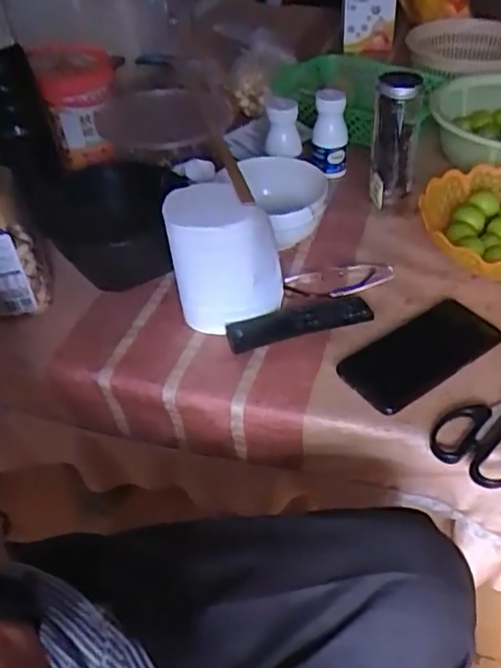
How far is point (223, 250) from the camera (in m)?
0.570
